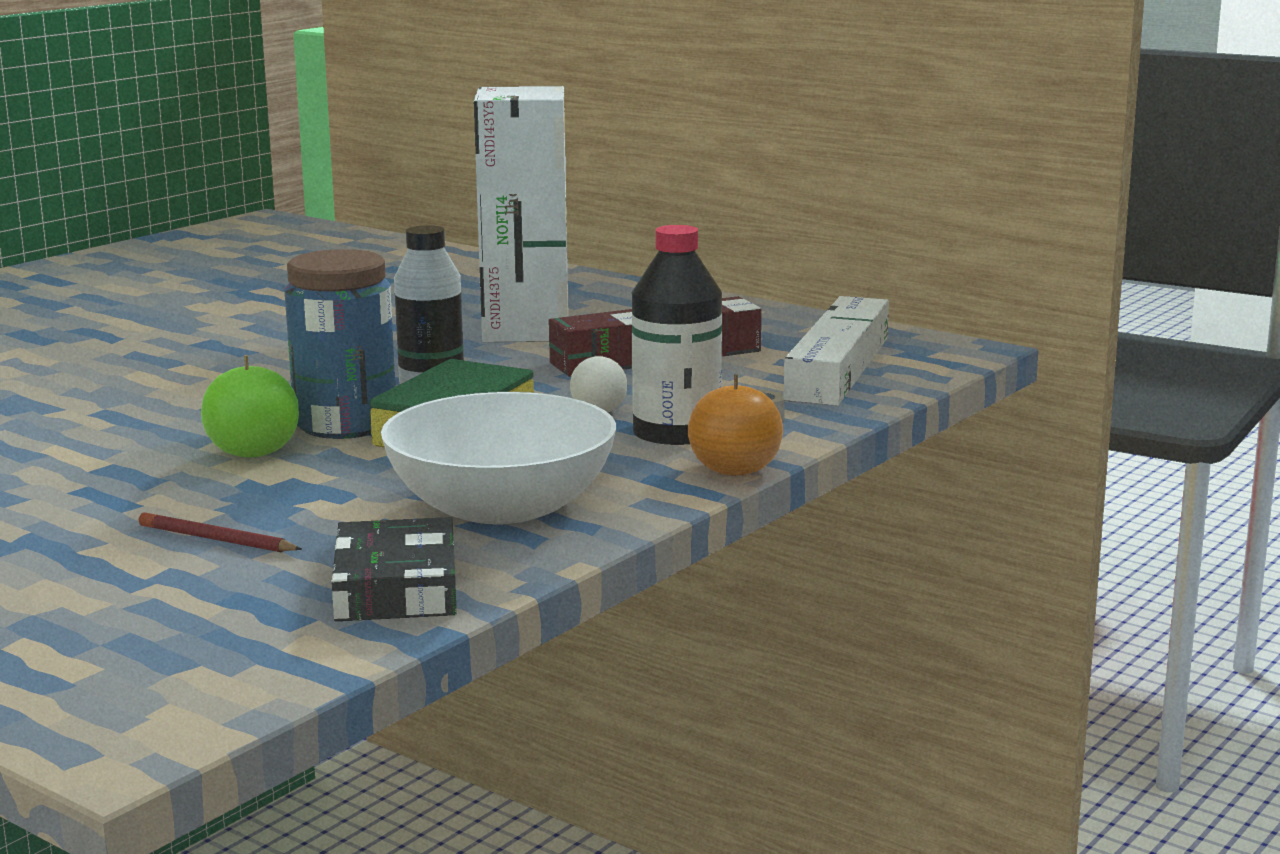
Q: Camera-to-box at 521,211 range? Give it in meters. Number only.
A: 1.53
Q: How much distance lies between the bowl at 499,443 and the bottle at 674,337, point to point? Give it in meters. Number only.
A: 0.15
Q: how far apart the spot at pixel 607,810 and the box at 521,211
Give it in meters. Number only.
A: 0.91
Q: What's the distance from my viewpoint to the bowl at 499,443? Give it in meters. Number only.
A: 1.26
